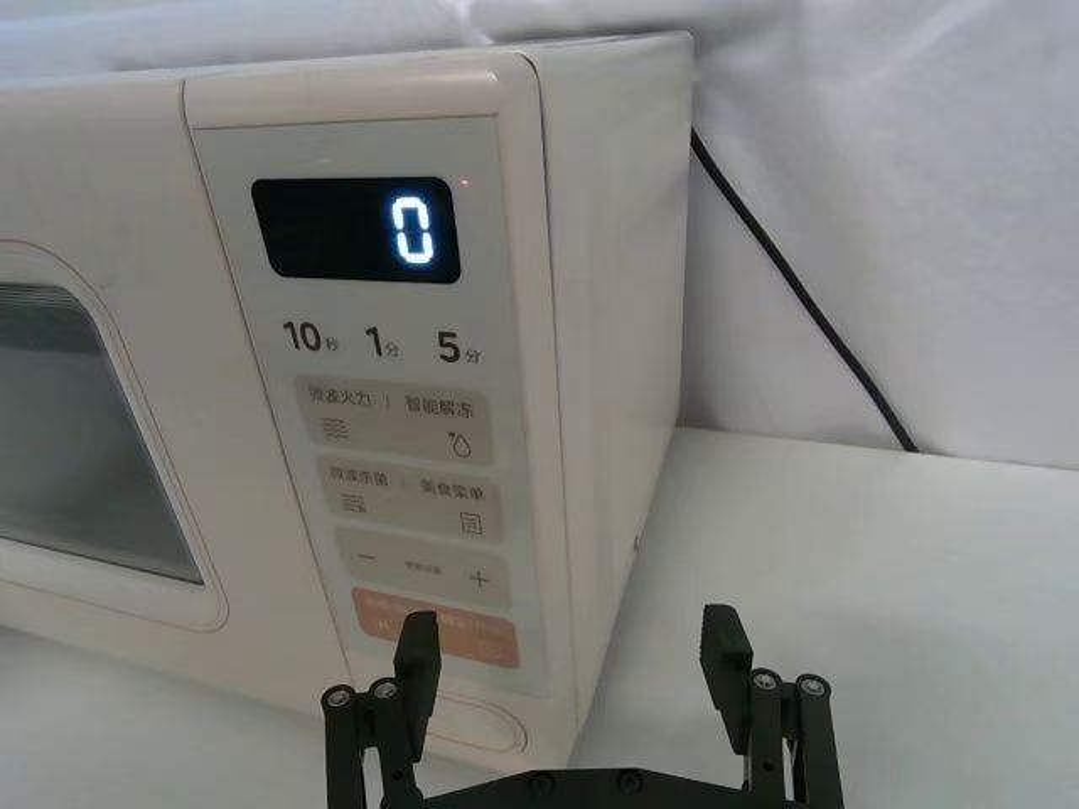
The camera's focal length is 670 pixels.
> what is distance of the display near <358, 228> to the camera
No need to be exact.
Around 15cm.
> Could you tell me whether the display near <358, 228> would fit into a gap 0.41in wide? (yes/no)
No.
